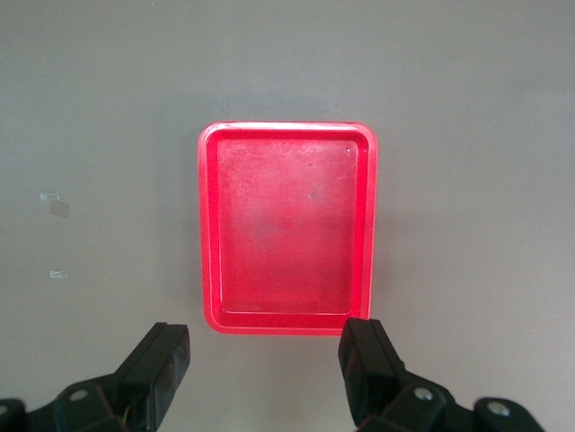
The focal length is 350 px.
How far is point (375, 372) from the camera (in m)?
0.14
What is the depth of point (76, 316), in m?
0.59
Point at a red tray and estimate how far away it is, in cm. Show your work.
Location: (288, 188)
Endpoints: (287, 122), (287, 334)
Apparent size = 334 − 122 = 212 px
True size ≈ 32.9 cm
Distance from the camera = focal length × true size ÷ apparent size = 350 × 32.9 ÷ 212 = 54.3 cm
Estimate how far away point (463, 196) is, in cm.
54.2
